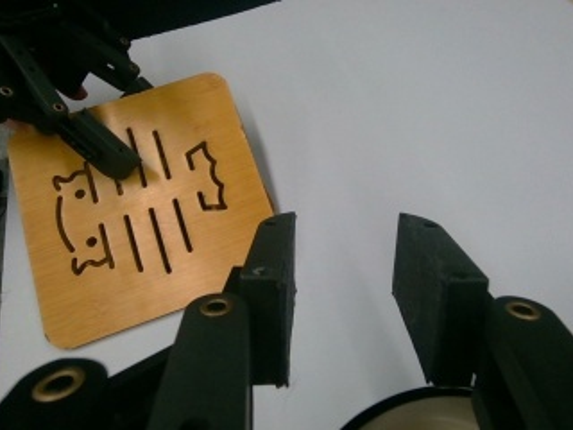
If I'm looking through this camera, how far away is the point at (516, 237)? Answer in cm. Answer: ~22.2 centimeters
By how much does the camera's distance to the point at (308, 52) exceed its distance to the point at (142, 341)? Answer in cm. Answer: ~12.8 centimeters
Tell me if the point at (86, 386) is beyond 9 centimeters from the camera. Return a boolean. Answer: False
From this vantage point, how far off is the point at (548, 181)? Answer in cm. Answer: ~24.0 centimeters
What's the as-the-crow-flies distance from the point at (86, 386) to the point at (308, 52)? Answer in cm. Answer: ~33.7 centimeters
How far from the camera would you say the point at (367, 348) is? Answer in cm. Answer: ~19.8 centimeters
